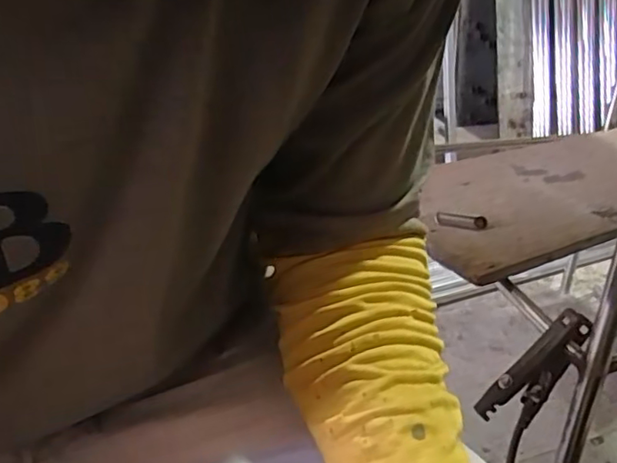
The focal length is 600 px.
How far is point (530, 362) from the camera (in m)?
0.64
